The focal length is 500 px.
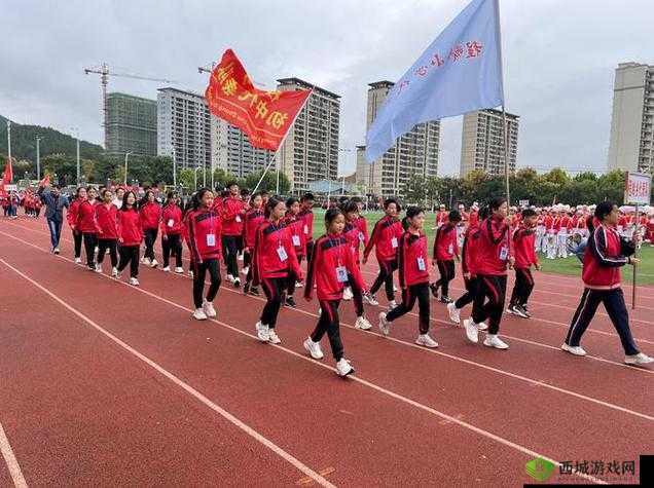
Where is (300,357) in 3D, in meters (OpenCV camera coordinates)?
(-0.28, 1.22, 5.43)

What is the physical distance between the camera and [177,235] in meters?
11.1

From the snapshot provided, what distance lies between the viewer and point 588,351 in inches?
233

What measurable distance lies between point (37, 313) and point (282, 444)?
514 cm

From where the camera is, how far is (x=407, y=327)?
272 inches

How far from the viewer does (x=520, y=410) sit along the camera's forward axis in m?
4.14

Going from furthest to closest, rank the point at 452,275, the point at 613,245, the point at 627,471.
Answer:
the point at 452,275 → the point at 613,245 → the point at 627,471

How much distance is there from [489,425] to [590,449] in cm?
68

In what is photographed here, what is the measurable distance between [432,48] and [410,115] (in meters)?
0.90

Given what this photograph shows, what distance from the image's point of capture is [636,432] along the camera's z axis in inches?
149

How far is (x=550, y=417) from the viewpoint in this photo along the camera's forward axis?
4.01m

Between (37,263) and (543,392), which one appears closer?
(543,392)

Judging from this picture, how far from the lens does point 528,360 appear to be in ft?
18.2

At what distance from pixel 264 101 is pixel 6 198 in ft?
80.2

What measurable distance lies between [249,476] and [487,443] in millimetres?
1675

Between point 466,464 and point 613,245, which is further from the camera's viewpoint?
point 613,245

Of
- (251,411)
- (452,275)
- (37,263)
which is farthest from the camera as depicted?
(37,263)

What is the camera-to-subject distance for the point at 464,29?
6.23 m

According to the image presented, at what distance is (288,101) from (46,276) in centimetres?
590

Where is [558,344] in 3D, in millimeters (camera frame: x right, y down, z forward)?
(2867, 1246, 6234)

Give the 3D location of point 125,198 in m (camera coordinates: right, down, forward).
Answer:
(-3.90, -0.88, 9.78)

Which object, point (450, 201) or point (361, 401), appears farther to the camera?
point (450, 201)

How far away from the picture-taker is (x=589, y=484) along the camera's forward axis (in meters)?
3.10
